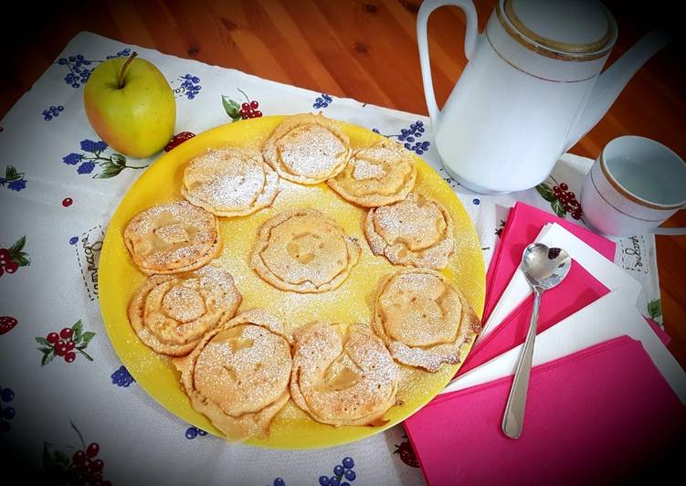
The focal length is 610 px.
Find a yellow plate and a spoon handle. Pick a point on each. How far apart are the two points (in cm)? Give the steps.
Yellow plate: at (271, 297), depth ≈ 45.8 cm
Spoon handle: at (521, 377), depth ≈ 41.5 cm
Offset across the image ≈ 18.3 cm
Depth offset = 45.8 − 41.5 = 4.3 cm
Straight-line distance = √(offset across the image² + depth offset²) = √(18.3² + 4.3²) = 18.8 cm
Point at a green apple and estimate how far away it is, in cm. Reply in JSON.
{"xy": [131, 106], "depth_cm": 48.7}
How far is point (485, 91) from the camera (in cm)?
45.1
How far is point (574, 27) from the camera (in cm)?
41.1
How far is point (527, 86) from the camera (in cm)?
42.8
